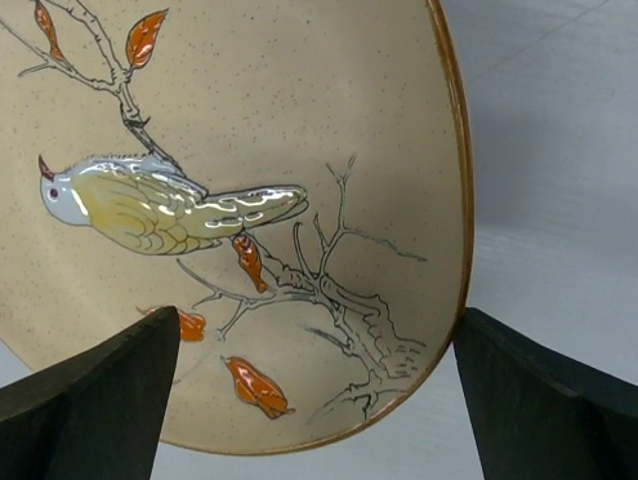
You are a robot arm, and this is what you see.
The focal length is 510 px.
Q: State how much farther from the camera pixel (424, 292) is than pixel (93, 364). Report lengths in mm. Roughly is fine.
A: Approx. 45 millimeters
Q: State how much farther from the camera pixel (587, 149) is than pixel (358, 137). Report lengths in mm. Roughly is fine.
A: Approx. 32 millimeters
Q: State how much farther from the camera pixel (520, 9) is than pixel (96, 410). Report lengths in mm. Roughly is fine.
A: Approx. 65 millimeters
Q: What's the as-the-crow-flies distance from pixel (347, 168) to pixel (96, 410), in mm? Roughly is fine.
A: Approx. 88 millimeters
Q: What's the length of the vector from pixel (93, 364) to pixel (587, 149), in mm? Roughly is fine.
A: Approx. 163 millimeters
